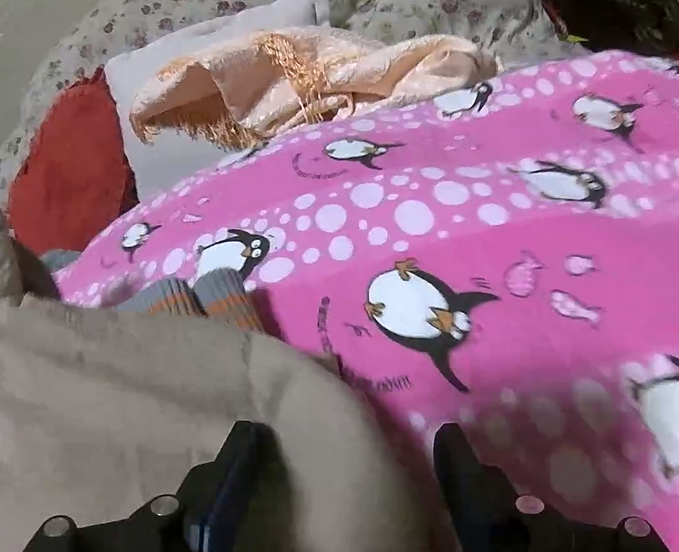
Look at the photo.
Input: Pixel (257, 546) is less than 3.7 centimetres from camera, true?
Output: no
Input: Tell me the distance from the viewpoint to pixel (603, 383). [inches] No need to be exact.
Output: Approximately 5 inches.
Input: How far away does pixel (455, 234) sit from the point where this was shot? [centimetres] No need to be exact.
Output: It's about 17 centimetres away.
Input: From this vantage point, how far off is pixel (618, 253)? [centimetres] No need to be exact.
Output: Roughly 14 centimetres from the viewpoint.
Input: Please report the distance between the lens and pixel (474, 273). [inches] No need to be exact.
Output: Its depth is about 6 inches.
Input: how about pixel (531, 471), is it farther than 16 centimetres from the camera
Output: no
